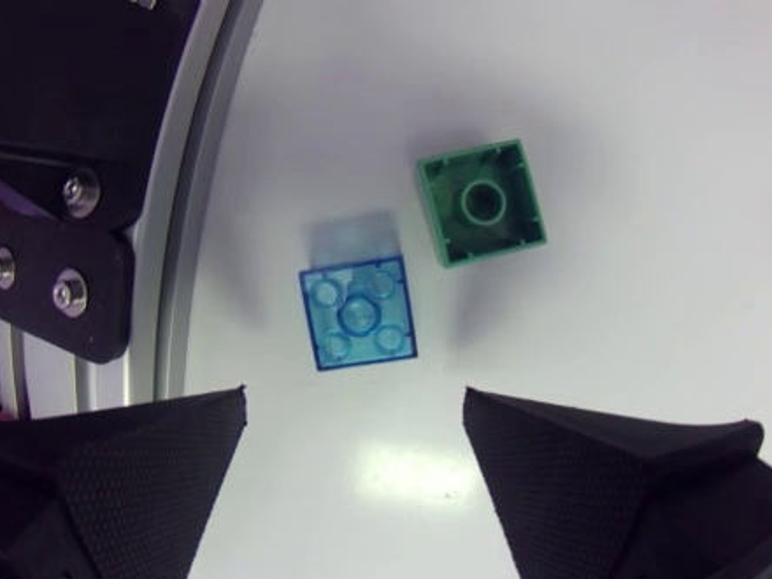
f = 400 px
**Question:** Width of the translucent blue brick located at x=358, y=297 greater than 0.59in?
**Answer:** yes

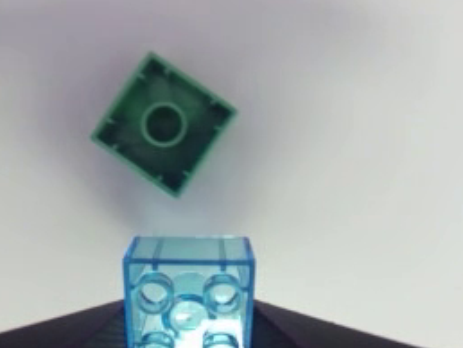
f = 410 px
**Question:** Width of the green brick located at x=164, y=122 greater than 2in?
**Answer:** no

